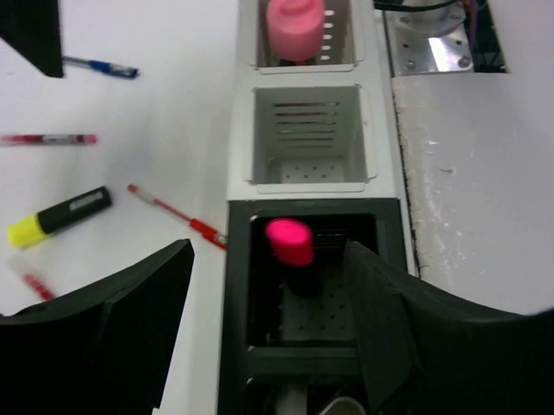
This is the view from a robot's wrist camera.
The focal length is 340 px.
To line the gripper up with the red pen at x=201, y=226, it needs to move 7.1 centimetres to the left.
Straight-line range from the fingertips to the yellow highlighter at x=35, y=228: 31.2 centimetres.
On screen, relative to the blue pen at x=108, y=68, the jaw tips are lower.
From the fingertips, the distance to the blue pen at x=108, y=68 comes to 39.0 centimetres.
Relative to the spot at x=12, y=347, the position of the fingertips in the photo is higher.
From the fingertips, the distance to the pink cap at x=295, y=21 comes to 17.5 centimetres.
